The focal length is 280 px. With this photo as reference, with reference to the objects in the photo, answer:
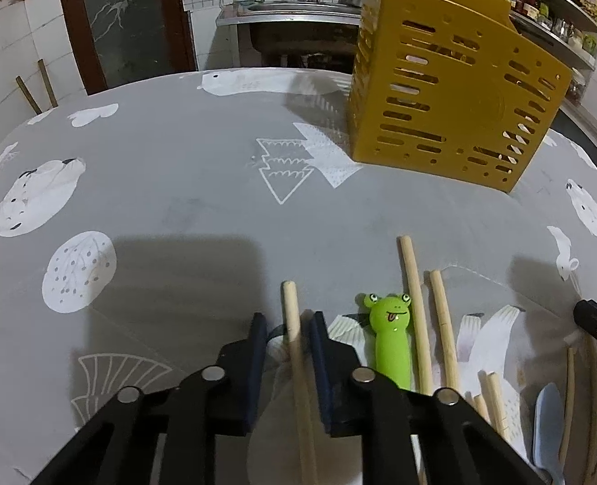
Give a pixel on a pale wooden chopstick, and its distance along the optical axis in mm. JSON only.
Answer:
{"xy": [296, 372], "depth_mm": 107}

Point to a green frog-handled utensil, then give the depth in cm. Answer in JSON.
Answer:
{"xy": [390, 336], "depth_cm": 11.2}

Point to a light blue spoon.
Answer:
(548, 427)

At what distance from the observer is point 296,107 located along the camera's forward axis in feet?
0.744

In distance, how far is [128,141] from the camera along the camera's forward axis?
0.199 meters

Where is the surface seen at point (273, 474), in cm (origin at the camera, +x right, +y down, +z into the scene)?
(-0.9, 9.2, 8.2)

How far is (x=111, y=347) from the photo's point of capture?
0.348 ft

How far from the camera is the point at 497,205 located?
0.583 feet

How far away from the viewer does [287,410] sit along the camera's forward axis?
99 millimetres

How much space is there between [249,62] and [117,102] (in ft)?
2.406

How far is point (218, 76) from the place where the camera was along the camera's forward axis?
258mm

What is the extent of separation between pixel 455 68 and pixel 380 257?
4.92 inches

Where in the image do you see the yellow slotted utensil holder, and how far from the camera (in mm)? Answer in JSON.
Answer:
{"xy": [445, 93], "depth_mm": 139}

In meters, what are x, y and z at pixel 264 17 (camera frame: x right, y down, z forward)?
(-0.087, -0.644, 0.599)

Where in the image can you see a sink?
(300, 10)

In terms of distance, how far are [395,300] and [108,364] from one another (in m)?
0.141

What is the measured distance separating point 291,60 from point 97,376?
1078 millimetres

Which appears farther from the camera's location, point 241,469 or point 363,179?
point 363,179

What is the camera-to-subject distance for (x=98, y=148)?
195 millimetres

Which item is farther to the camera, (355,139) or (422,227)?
(355,139)

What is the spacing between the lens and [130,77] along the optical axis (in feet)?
3.599

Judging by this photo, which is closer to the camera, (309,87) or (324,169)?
(324,169)
